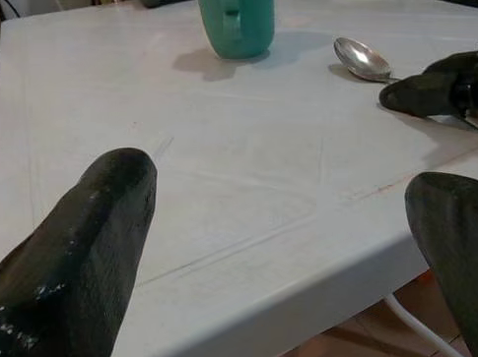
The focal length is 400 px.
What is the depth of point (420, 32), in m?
0.458
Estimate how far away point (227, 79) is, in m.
0.370
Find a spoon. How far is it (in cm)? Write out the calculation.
Location: (364, 62)
Edge pixels: (356, 76), (373, 51)
Span in pixels = sqrt((373 - 356)**2 + (76 - 51)**2) = 30 px
True span ~ 2.6 cm
Distance from the camera = focal length * true span / span in pixels = 400 * 2.6 / 30 = 34.7 cm
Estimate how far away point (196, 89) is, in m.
0.354
